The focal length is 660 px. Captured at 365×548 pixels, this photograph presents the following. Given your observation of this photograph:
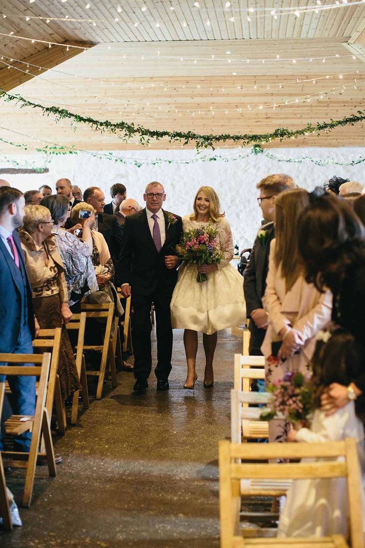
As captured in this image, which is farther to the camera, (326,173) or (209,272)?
(326,173)

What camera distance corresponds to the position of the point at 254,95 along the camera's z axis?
45.7 ft

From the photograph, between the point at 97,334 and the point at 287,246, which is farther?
the point at 97,334

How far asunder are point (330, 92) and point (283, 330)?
11.8 m

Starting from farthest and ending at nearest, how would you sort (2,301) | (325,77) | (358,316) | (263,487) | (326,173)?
(326,173) > (325,77) > (2,301) > (263,487) > (358,316)

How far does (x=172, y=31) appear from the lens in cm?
1166

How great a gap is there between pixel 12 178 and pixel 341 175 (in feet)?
26.5

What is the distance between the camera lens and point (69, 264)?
5.51 meters

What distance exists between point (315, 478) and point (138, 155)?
14.8 m

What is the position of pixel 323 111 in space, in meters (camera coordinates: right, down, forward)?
(3.07, -3.55, 14.32)

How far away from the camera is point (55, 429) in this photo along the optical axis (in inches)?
199

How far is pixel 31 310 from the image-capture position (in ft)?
14.2

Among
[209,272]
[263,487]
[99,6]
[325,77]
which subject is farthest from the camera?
[325,77]

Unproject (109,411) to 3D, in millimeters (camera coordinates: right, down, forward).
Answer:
(-620, 1173, 5605)

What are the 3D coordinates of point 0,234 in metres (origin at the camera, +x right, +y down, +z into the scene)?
(-1.12, -0.25, 4.05)

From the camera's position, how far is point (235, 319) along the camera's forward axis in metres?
6.11

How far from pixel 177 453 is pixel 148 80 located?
34.5 ft

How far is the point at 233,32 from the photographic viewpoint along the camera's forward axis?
11.9 meters

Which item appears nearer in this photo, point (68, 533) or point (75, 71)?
point (68, 533)

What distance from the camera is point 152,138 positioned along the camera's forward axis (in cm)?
1557

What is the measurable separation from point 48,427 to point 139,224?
2.67 metres

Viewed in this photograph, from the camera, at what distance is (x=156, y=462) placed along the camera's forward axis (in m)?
4.38

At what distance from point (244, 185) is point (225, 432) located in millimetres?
11807
